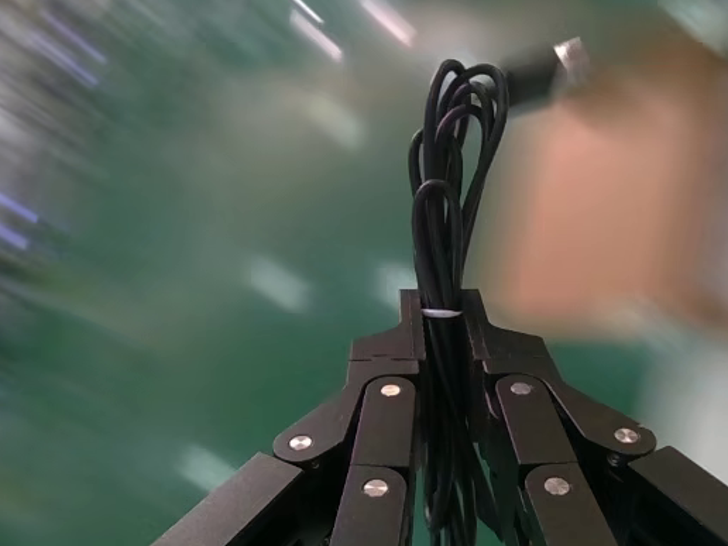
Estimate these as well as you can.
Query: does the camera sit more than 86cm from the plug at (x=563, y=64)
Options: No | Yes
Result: No
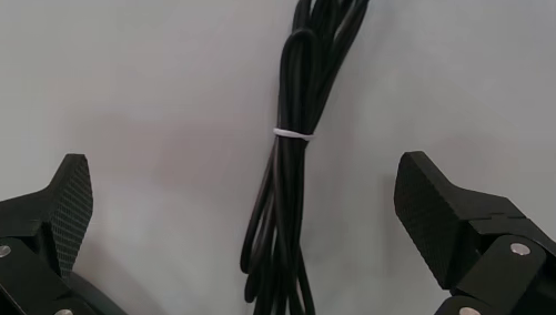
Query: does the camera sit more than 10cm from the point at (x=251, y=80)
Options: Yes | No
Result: Yes
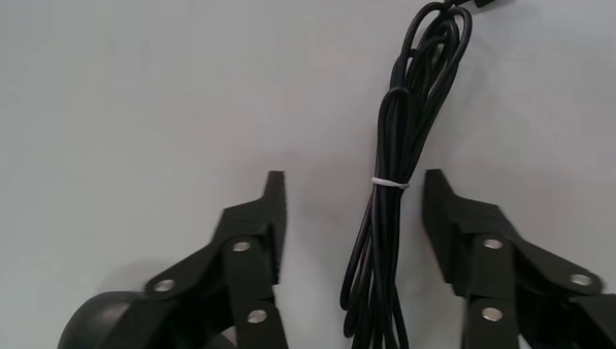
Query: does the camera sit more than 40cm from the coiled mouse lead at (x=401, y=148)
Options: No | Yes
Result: No
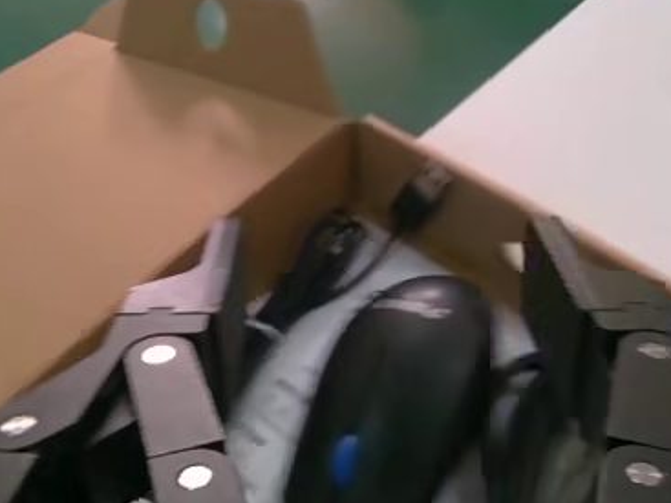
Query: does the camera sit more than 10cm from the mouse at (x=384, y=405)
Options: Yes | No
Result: Yes
